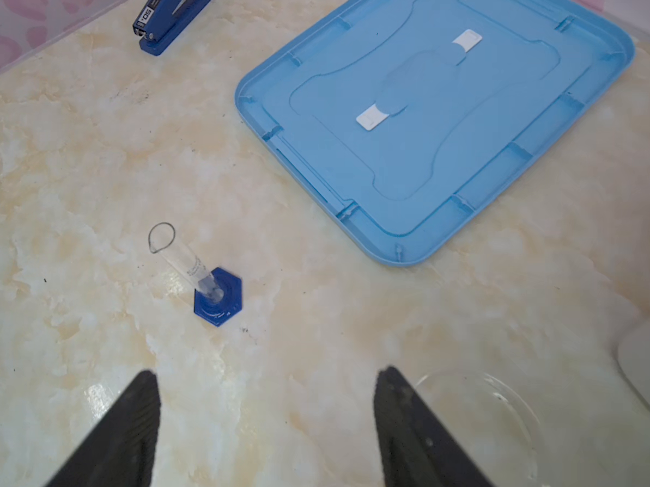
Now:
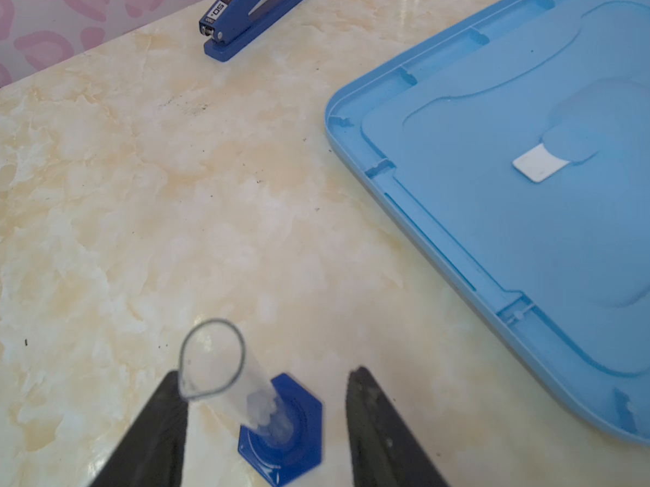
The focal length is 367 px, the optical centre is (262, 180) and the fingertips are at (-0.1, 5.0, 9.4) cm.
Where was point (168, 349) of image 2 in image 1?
[144, 267]
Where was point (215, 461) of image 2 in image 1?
[181, 321]
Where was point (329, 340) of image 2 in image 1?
[244, 244]
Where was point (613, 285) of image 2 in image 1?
[402, 188]
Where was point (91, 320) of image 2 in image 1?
[88, 259]
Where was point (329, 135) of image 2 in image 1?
[240, 110]
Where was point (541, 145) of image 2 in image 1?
[374, 105]
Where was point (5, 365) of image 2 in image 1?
[34, 296]
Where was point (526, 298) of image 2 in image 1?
[355, 202]
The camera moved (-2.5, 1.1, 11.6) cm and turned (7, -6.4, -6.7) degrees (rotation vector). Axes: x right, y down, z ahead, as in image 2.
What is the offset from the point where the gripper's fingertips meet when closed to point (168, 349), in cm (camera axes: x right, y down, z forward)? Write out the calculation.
Match in image 1: (144, 267)
Lens distortion: small
With the camera's turn undone = (144, 267) rotated by (-7, 6.4, 6.7) degrees = (173, 300)
Shift in y = 300 − 349 = -49 px
Pixels from centre = 300 − 180 = 120 px
Depth = (focal length × move down − pixels from centre × move ahead) ÷ shift = (367 × 1.1 − 120 × 11.6) ÷ (-49) = (403.7 − 1392) ÷ (-49) = -988.3 ÷ (-49) = 20.2 cm
Right of the camera ≈ -5.2 cm
Down from the camera ≈ 8.6 cm
From the fingertips = (right, down, depth) − fingertips = (-5.2, 8.6, 20.2) − (-0.1, 5.0, 9.4) = (-5.1, 3.6, 10.8) cm
Is that point where the fingertips would close? no
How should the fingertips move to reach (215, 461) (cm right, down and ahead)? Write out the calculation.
Match in image 1: (181, 321)
Lens distortion: small
With the camera's turn undone = (181, 321) rotated by (-7, 6.4, 6.7) degrees = (201, 363)
Shift in y = 363 − 461 = -98 px
Pixels from centre = 363 − 180 = 183 px
Depth = (focal length × move down − pixels from centre × move ahead) ÷ shift = (367 × 1.1 − 183 × 11.6) ÷ (-98) = (403.7 − 2122.8) ÷ (-98) = -1719.1 ÷ (-98) = 17.5 cm
Right of the camera ≈ -2.3 cm
Down from the camera ≈ 12.5 cm
From the fingertips = (right, down, depth) − fingertips = (-2.3, 12.5, 17.5) − (-0.1, 5.0, 9.4) = (-2.2, 7.5, 8.1) cm
Is that point where the fingertips would close? no
